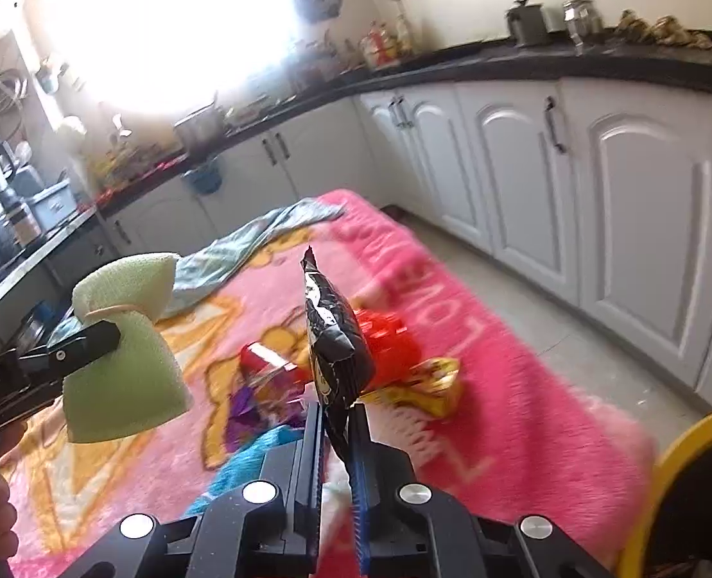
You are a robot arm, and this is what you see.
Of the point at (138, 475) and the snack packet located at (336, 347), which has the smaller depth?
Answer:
snack packet located at (336, 347)
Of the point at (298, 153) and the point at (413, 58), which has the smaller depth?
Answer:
point at (413, 58)
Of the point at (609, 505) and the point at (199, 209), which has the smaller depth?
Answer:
point at (609, 505)
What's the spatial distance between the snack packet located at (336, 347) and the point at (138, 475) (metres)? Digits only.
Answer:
0.35
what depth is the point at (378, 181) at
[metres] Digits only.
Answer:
1.89
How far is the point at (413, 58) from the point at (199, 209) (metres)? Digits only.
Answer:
1.11
